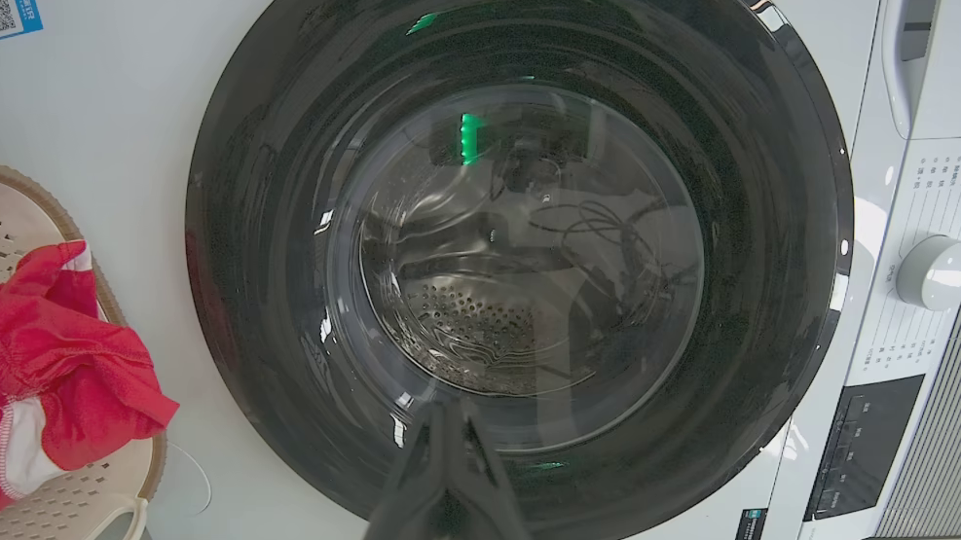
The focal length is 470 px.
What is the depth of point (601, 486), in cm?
38.1
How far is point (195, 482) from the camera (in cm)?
47.9
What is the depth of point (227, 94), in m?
0.293
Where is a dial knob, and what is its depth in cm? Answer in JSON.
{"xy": [939, 272], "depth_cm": 29.9}
